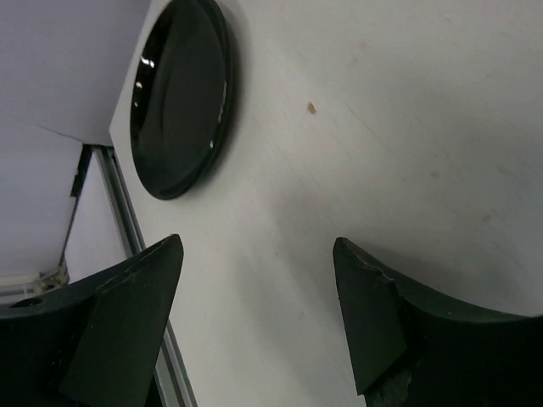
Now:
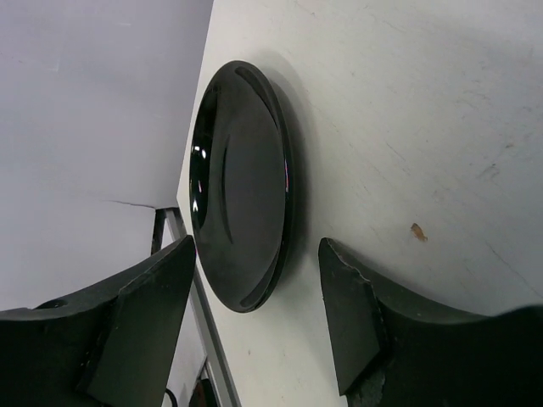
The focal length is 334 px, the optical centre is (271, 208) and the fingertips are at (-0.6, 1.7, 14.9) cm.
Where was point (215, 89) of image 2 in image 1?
[172, 9]
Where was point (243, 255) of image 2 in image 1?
[179, 155]
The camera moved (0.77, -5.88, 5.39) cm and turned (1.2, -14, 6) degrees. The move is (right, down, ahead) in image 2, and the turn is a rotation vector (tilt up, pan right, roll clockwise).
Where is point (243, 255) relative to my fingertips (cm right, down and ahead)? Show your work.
Same point in image 1: (179, 155)
Lens distortion: small
Without the rotation = (179, 155) rotated by (-1.2, 14, -6) degrees = (258, 169)
Shift in y = 169 - 255 = -86 px
Pixels from centre = 169 - 208 = -39 px
Depth = (focal length × move down - pixels from centre × move ahead) / shift = (334 × (-5.88) - (-39) × 5.39) / (-86) = (-1963.92 - (-210.21)) / (-86) = -1753.71 / (-86) = 20.4 cm
Right of the camera = (x - centre x) × depth / focal length = (243 - 271) × 20.4 / 334 = -1.7 cm
Down from the camera = (y - centre y) × depth / focal length = (255 - 208) × 20.4 / 334 = 2.9 cm
Offset = (right, down, depth) - fingertips = (-1.7, 2.9, 20.4) - (-0.6, 1.7, 14.9) = (-1.1, 1.2, 5.5) cm
Between the fingers? no
